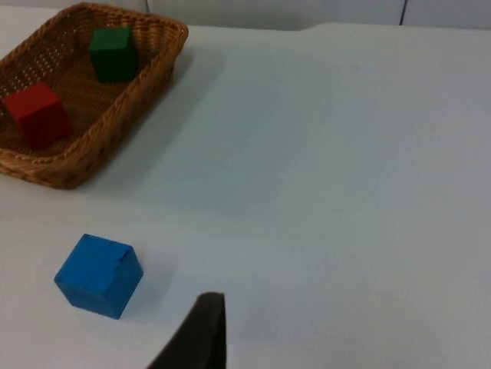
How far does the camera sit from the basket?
50.9 cm.

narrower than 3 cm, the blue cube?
No.

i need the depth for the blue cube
39.3 cm.

